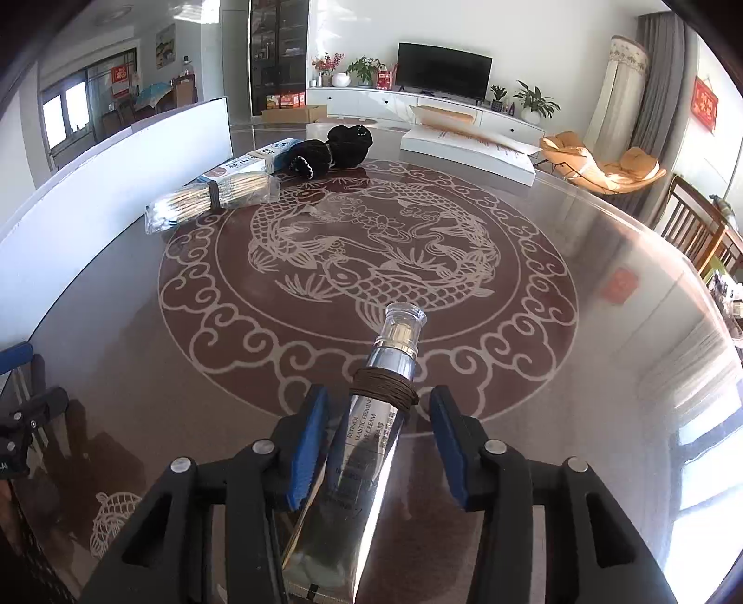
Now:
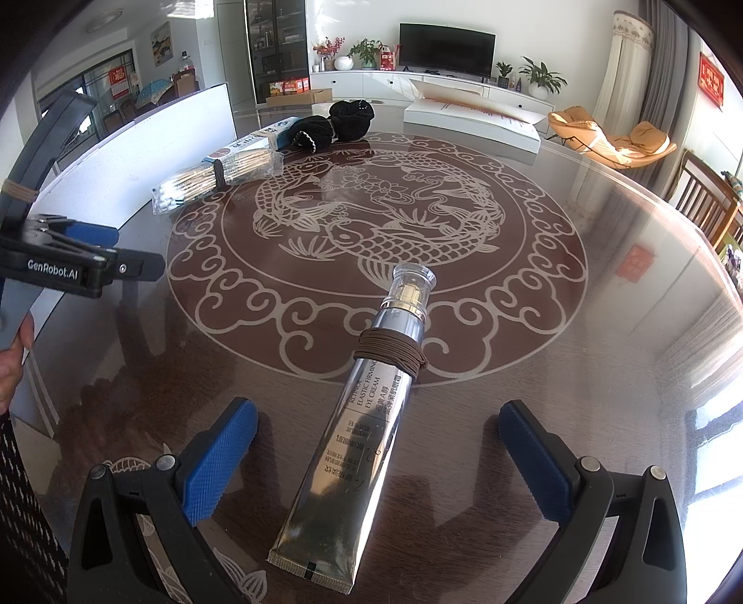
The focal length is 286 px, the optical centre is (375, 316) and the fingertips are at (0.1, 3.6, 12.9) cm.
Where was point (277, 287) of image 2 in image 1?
[274, 328]
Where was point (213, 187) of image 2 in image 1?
[207, 210]
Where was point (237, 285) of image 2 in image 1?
[232, 322]
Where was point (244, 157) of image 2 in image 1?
[240, 180]
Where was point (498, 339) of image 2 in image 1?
[492, 387]
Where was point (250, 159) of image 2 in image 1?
[247, 183]
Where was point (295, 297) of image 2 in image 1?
[292, 339]
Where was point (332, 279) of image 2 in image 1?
[330, 323]
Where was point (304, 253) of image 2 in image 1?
[301, 292]
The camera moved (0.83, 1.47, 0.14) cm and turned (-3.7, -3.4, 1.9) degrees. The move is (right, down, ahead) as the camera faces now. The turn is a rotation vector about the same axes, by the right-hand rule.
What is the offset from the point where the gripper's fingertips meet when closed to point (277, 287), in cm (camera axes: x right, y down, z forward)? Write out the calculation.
In image 1: (274, 328)
Lens distortion: too large to triangulate
Depth ~ 15.5 cm
Right of the camera ~ -5.5 cm
Down from the camera ~ -1.6 cm
Offset = (right, down, depth) - fingertips = (-5.5, -1.6, 15.5) - (0.1, 3.6, 12.9) = (-5.6, -5.2, 2.6) cm
Would the fingertips close on that exact spot? no
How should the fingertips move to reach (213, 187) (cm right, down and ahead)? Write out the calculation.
In image 1: (207, 210)
Lens distortion: too large to triangulate
Depth ~ 22.9 cm
Right of the camera ~ -16.0 cm
Down from the camera ~ -12.7 cm
Offset = (right, down, depth) - fingertips = (-16.0, -12.7, 22.9) - (0.1, 3.6, 12.9) = (-16.1, -16.3, 10.0) cm
Would the fingertips close on that exact spot? no
